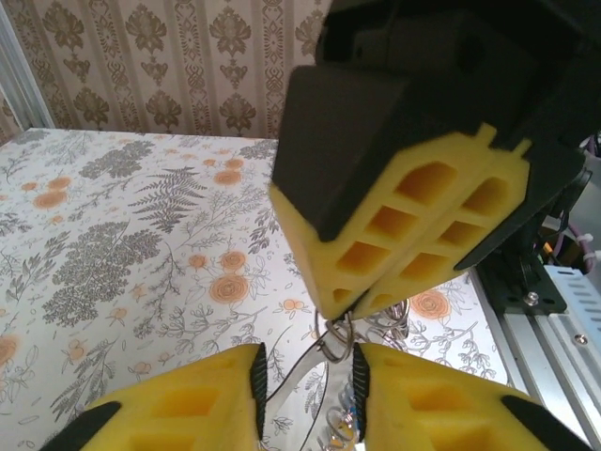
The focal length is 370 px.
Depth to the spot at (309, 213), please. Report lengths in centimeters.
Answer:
8.0
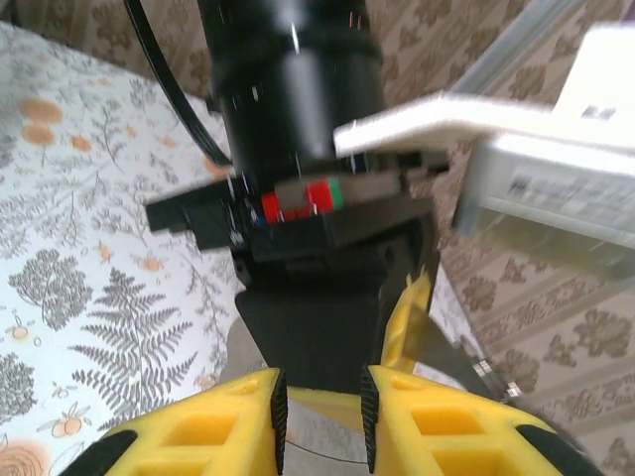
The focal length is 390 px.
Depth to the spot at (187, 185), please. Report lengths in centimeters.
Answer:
47.8
